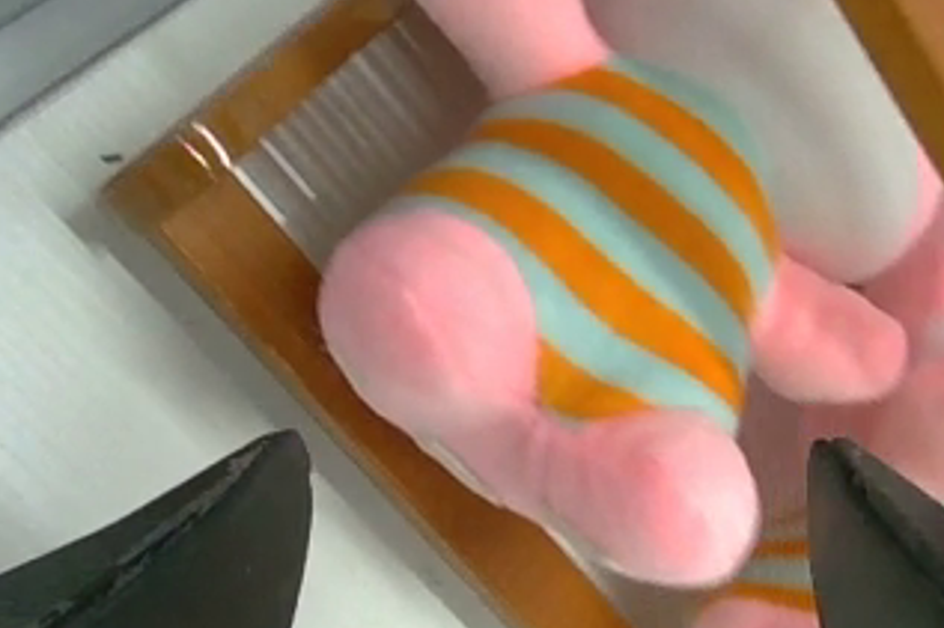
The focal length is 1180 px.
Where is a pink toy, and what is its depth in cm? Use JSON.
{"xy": [558, 311], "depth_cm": 21.3}
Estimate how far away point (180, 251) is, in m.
0.230
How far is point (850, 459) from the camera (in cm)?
13.1
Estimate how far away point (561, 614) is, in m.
0.279
